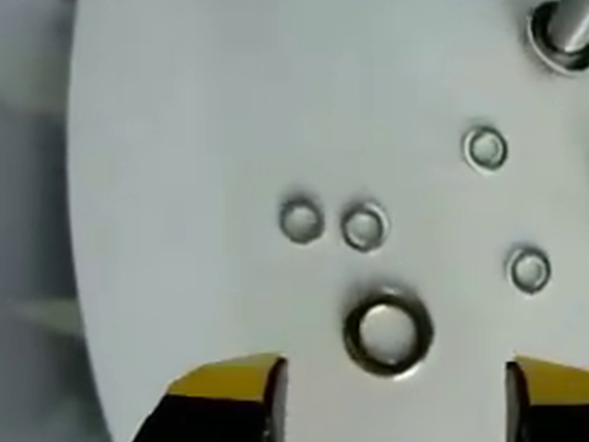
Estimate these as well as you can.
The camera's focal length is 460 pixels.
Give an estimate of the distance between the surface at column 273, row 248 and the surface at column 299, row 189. 0.026 meters
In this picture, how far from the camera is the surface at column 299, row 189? 0.190 meters
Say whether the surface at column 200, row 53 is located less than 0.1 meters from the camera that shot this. No
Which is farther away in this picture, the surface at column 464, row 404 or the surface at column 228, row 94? The surface at column 228, row 94
